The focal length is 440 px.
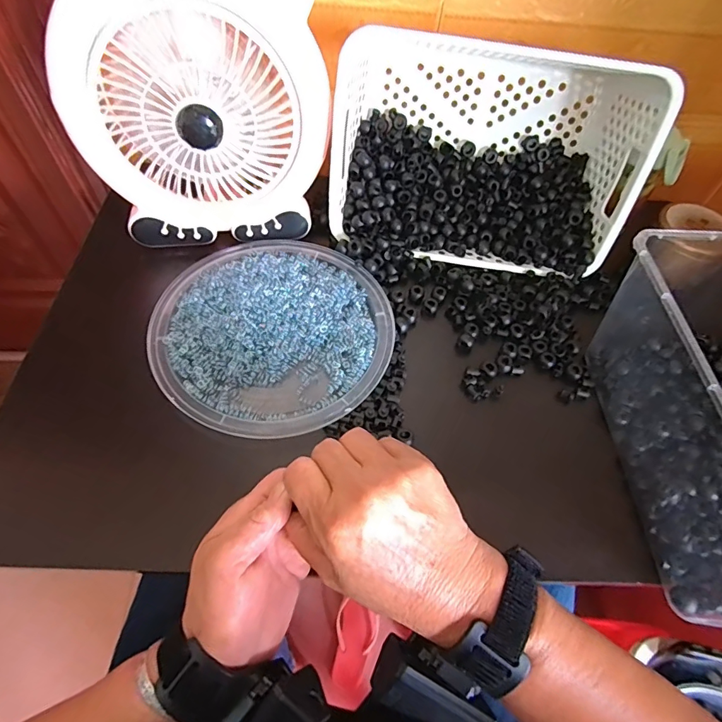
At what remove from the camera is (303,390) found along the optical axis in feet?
1.380

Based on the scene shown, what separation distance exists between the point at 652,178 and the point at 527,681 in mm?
520

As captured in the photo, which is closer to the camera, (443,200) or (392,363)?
(392,363)

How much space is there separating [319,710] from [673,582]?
289mm

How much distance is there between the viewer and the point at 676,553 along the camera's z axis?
0.354 metres

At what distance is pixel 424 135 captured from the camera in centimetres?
52.6

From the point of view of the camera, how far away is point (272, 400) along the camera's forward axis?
41.4cm

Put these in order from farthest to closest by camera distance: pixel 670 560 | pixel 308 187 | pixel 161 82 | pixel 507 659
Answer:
pixel 308 187, pixel 161 82, pixel 670 560, pixel 507 659

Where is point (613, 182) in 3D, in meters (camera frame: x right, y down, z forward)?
(0.274, -0.193, 0.479)

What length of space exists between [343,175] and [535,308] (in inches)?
10.15

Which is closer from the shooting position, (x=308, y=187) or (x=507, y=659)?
(x=507, y=659)

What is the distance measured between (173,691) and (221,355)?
26.4cm

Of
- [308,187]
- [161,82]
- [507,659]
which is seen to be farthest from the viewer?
[308,187]

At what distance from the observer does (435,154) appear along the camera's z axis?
52.9 cm

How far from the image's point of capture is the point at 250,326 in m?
0.440

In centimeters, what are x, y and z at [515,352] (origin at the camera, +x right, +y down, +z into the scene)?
(16.0, -0.9, 45.6)

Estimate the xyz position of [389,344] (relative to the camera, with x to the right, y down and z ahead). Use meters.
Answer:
(0.029, -0.017, 0.442)

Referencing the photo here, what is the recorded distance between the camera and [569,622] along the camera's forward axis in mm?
240

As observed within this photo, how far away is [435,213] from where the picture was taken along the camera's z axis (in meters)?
0.509

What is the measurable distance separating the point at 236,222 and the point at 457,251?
0.257 metres

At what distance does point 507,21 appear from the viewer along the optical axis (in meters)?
0.473

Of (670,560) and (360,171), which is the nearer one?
(670,560)

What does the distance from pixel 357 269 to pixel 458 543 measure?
0.331 metres
